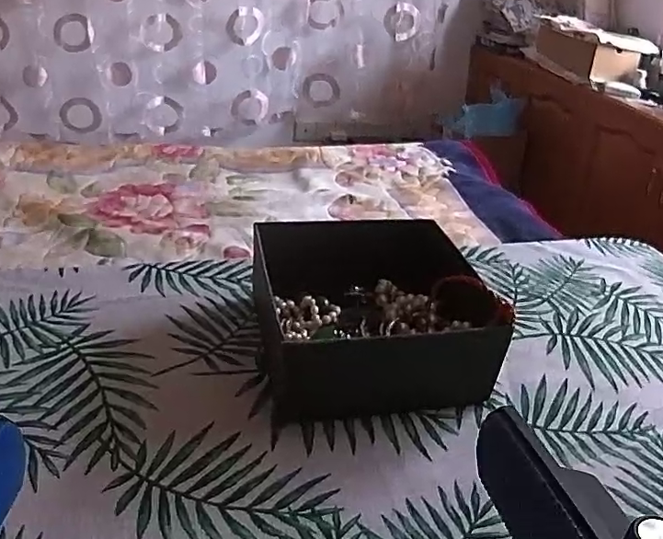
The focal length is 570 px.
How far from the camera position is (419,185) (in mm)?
1390

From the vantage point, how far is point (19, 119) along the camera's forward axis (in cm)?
185.5

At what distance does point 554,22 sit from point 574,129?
0.39 m

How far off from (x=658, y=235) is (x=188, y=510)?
1575 millimetres

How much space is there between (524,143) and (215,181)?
1221mm

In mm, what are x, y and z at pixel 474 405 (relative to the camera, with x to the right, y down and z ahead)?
(86, 79, 320)

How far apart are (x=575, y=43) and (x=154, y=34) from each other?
1.49 m

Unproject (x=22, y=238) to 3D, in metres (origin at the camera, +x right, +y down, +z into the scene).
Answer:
(-0.581, -0.057, 0.955)

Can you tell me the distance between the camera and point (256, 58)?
6.665 ft

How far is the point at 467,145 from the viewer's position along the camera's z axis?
5.305 feet

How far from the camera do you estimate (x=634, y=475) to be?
0.28 m

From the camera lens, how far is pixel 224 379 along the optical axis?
320 millimetres

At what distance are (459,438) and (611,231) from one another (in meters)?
1.57

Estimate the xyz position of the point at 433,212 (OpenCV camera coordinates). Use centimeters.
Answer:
(23.1, -12.5, 125.8)

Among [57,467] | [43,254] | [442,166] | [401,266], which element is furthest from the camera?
[442,166]

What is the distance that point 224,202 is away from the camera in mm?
1208

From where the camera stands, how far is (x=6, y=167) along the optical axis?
1.18 meters

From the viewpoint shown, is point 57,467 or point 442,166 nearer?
point 57,467

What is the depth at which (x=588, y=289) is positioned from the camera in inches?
17.51

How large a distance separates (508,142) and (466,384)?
1.81 m

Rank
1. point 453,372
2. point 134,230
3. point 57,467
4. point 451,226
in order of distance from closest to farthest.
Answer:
1. point 57,467
2. point 453,372
3. point 134,230
4. point 451,226

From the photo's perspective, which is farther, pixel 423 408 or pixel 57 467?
pixel 423 408

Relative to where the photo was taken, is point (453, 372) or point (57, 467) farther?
point (453, 372)
